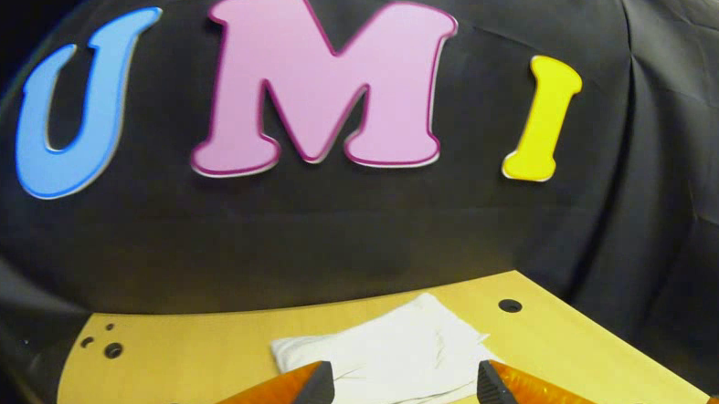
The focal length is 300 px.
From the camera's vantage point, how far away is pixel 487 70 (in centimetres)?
36.8

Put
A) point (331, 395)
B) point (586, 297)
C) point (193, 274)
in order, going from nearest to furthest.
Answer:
point (331, 395) < point (193, 274) < point (586, 297)

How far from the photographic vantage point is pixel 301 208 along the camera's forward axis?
1.300 feet

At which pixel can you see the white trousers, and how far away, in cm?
(391, 357), 38.5 cm

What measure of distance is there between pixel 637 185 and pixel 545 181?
337 millimetres

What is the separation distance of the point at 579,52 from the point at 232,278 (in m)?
0.799

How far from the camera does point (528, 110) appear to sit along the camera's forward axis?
419mm

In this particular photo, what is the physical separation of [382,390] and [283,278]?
0.250 metres

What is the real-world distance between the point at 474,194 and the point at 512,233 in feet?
0.549

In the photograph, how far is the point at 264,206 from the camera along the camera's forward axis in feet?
1.250

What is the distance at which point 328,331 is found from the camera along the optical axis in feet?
1.511

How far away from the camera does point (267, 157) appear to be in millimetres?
350

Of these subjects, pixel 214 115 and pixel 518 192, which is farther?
pixel 518 192

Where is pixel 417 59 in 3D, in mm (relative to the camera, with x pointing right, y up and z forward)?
(67, 217, 340)

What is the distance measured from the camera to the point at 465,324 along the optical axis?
44.4 centimetres

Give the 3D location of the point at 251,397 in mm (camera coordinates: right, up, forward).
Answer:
(-49, -87, 89)

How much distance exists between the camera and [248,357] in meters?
0.394

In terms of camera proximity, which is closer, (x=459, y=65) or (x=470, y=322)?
(x=459, y=65)
